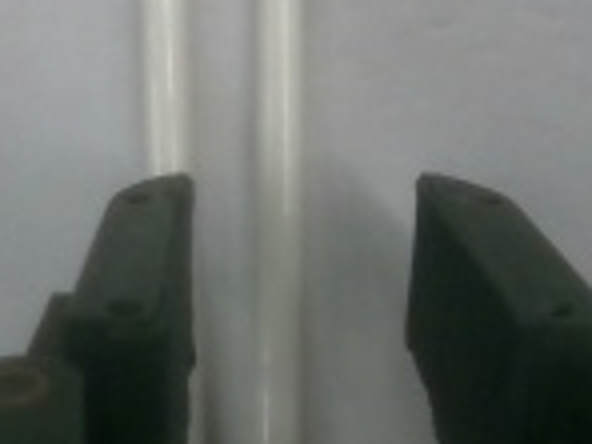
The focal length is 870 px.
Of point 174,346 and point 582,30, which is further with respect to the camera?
point 582,30

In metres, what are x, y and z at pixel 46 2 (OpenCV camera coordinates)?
(-0.036, -0.031, 0.120)

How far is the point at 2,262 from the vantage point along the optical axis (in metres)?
0.123

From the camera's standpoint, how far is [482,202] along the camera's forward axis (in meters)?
0.091

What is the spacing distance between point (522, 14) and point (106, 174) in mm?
63

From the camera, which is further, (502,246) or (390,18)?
(390,18)

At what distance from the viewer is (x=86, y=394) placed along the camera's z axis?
71 millimetres

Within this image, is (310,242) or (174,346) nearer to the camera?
(174,346)

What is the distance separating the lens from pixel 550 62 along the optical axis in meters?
0.124

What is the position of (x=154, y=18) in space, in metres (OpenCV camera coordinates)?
(-0.020, -0.029, 0.120)

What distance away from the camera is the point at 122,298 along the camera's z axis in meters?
0.074

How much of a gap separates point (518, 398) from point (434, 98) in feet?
0.197

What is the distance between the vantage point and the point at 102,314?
72 millimetres

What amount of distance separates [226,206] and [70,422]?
0.061 m

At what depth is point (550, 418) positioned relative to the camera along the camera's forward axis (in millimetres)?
73

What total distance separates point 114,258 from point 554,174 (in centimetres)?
7.0

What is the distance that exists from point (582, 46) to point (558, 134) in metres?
0.013

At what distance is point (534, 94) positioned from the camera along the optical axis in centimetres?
12.4

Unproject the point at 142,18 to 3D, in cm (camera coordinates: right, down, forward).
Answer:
(-2.2, -2.9, 12.0)

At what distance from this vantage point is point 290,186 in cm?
12.3
